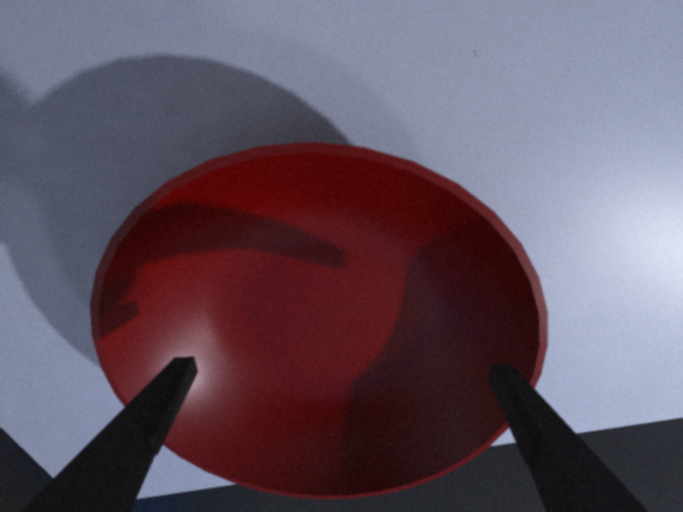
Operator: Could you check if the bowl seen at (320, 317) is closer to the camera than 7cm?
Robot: no
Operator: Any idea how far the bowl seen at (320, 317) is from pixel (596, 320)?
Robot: approx. 13.8cm
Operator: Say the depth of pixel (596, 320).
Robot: approx. 17.8cm
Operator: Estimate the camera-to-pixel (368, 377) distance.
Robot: approx. 19.3cm
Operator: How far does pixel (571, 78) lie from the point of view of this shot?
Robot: approx. 13.0cm
